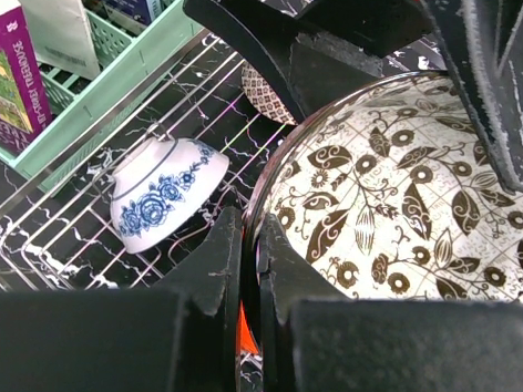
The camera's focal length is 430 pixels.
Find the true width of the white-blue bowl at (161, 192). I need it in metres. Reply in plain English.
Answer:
The width across the white-blue bowl at (161, 192) works out to 0.100 m.
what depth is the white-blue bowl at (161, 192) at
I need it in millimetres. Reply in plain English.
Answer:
The camera is separated from the white-blue bowl at (161, 192) by 329 mm.
